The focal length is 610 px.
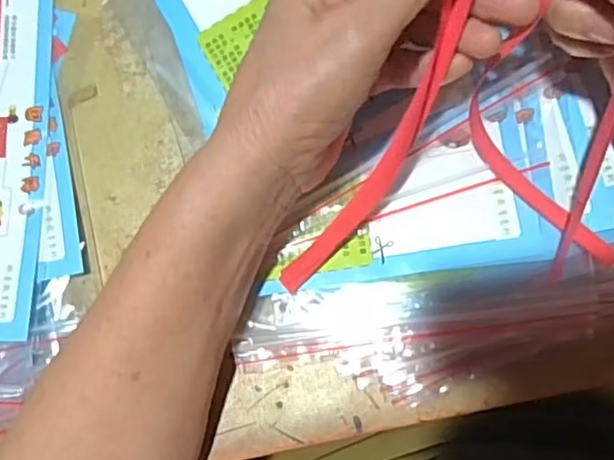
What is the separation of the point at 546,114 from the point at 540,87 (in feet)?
0.044

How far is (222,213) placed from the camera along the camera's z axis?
9.57 inches

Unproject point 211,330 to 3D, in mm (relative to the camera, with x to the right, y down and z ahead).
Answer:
(-43, 45, 267)

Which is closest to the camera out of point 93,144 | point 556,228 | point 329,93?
point 329,93

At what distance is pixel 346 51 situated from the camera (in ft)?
0.746

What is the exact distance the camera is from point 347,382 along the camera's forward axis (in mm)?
305

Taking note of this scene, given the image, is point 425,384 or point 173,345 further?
point 425,384

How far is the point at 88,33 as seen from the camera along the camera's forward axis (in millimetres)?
347

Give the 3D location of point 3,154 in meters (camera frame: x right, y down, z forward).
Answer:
(-0.169, -0.042, 0.337)

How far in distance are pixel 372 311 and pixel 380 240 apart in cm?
3.6

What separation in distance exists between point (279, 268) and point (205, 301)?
57 millimetres

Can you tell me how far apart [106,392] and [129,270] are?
0.053m

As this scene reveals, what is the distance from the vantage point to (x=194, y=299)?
25.5 cm

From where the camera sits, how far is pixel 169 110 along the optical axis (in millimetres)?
335

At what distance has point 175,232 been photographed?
0.245 m

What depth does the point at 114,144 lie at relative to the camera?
1.106ft

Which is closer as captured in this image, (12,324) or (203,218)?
(203,218)

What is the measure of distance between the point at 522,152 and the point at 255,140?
0.466 ft

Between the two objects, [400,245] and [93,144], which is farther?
[93,144]

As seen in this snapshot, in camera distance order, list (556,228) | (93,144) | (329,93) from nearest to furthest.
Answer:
1. (329,93)
2. (556,228)
3. (93,144)

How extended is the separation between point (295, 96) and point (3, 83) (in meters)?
0.203

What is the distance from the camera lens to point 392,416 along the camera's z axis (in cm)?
30.3

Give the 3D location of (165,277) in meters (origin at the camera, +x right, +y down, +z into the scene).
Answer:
(-0.058, 0.020, 0.246)
